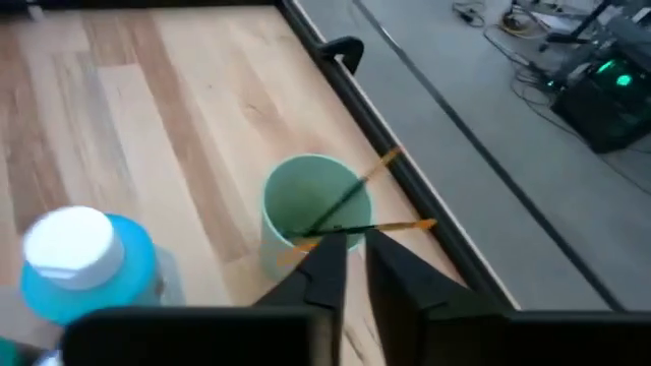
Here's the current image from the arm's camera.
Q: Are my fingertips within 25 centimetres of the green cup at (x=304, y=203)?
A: Yes.
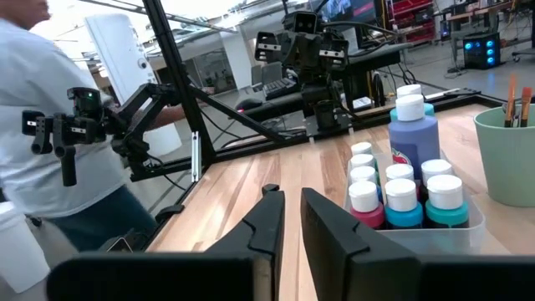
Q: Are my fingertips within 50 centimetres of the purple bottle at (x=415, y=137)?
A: Yes.
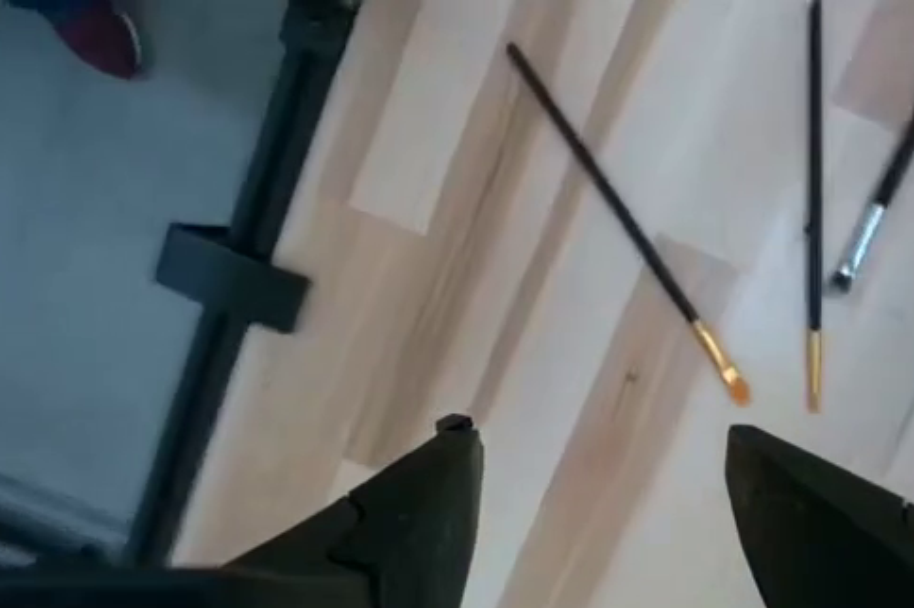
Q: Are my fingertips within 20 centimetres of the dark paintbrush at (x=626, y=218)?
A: Yes.
